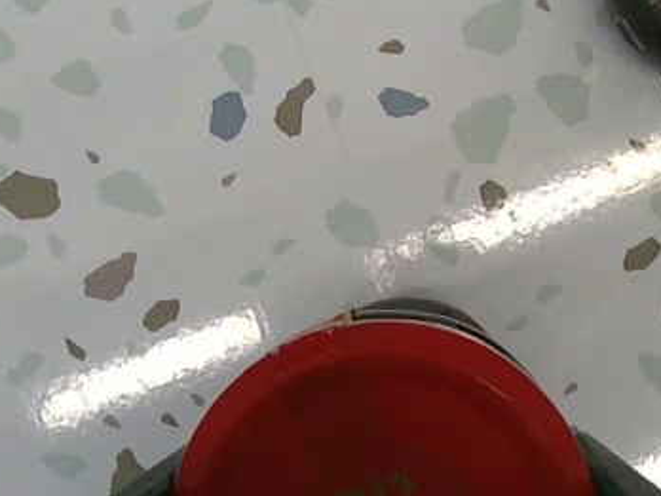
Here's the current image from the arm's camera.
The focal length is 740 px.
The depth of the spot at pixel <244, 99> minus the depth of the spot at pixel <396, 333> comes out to 14.1 cm.
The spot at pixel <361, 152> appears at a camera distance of 24.7 cm.
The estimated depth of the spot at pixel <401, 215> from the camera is 24.4 cm.
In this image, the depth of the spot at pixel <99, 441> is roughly 25.6 cm.
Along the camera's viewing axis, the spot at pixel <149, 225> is 25.6 cm out.
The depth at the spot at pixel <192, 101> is 25.5 cm.
